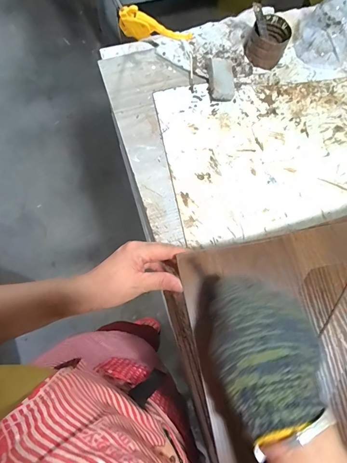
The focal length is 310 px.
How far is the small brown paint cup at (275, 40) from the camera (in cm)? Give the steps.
Edges: (278, 16), (255, 67)
Actual size ≈ 9.6 cm
Size in pixels = sqrt((278 - 255)^2 + (67 - 16)^2) = 56 px
Depth = focal length * actual size / size in pixels = 310 * 9.6 / 56 = 53.1 cm
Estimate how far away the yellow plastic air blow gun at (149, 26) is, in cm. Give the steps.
Edges: (122, 6), (189, 40)
Actual size ≈ 13.5 cm
Size in pixels = sqrt((189 - 122)^2 + (40 - 6)^2) = 75 px
Depth = focal length * actual size / size in pixels = 310 * 13.5 / 75 = 55.8 cm
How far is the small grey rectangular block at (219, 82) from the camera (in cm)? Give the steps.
Edges: (219, 58), (222, 101)
Actual size ≈ 7.3 cm
Size in pixels = sqrt((222 - 219)^2 + (101 - 58)^2) = 43 px
Depth = focal length * actual size / size in pixels = 310 * 7.3 / 43 = 52.6 cm
